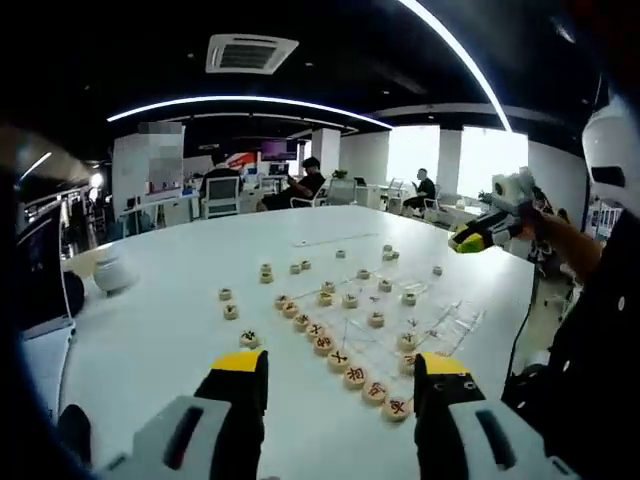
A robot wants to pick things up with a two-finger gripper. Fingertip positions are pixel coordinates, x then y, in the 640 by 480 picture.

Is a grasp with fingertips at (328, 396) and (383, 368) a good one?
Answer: Yes

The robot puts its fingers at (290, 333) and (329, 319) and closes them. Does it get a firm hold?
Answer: No

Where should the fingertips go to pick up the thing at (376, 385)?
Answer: [[322, 371], [356, 353]]

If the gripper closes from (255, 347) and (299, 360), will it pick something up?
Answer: No

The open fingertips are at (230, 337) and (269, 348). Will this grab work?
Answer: Yes

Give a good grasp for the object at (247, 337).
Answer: [[232, 345], [265, 337]]

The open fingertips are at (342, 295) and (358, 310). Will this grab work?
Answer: Yes

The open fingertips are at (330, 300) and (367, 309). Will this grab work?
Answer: No

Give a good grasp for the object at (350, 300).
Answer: [[336, 302], [362, 302]]

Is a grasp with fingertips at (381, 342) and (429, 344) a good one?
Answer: Yes

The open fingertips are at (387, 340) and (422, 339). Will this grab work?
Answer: Yes

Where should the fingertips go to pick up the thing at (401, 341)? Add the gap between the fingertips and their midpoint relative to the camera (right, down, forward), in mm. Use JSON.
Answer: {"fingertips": [[390, 338], [422, 348]], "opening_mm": 48, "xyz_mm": [96, 116, 259]}

